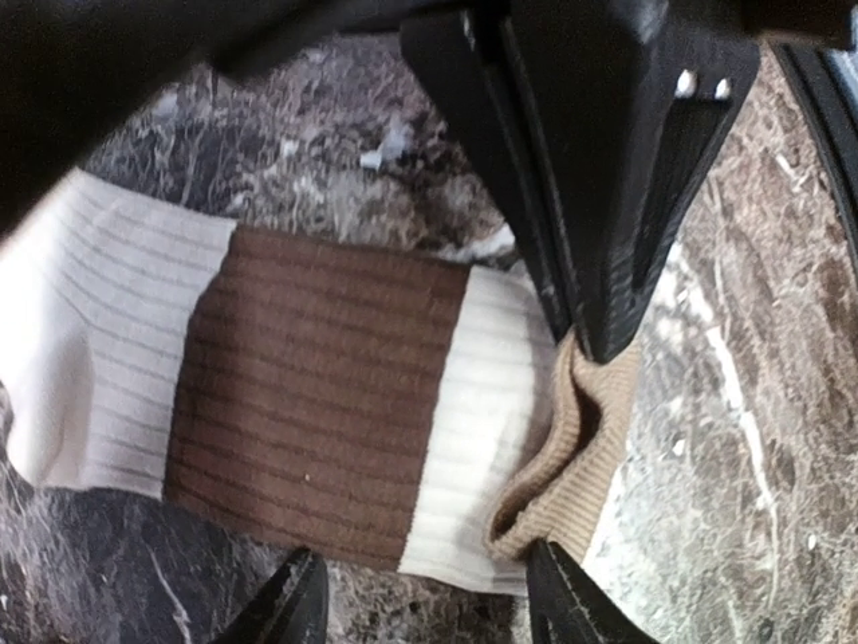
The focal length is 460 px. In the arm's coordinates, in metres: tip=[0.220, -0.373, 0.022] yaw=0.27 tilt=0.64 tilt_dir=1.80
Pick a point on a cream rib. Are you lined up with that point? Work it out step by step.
Cream rib: pixel (492, 412)
Where the gripper would land, going straight down: (428, 561)
Offset right in the image: about 0.015 m
Offset up in the image: about 0.035 m
Image right, in the arm's axes = (cos(yaw), sin(yaw)) = (cos(0.27), sin(0.27)) = (0.964, 0.267)
Image up, in the arm's axes = (-sin(yaw), cos(yaw)) = (-0.267, 0.964)
Move = offset right * image right + offset up * image up = 0.015 * (0.964, 0.267) + 0.035 * (-0.267, 0.964) = (0.005, 0.038) m
New position = tip + move = (0.220, -0.373) + (0.005, 0.038) = (0.225, -0.335) m
Distance to move = sqrt(0.005^2 + 0.038^2) = 0.038 m
Lined up (within 0.02 m)? 0.038 >= 0.02, so no
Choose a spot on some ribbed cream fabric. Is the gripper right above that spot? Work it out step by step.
Ribbed cream fabric: pixel (553, 502)
Where the gripper would land, going straight down: (428, 561)
Offset right in the image: about 0.028 m
Offset up in the image: about 0.014 m
Image right, in the arm's axes = (cos(yaw), sin(yaw)) = (cos(0.27), sin(0.27)) = (0.964, 0.267)
Image up, in the arm's axes = (-sin(yaw), cos(yaw)) = (-0.267, 0.964)
Move = offset right * image right + offset up * image up = 0.028 * (0.964, 0.267) + 0.014 * (-0.267, 0.964) = (0.023, 0.021) m
New position = tip + move = (0.220, -0.373) + (0.023, 0.021) = (0.243, -0.352) m
Distance to move = sqrt(0.023^2 + 0.021^2) = 0.031 m
Lined up (within 0.02 m)? 0.031 >= 0.02, so no
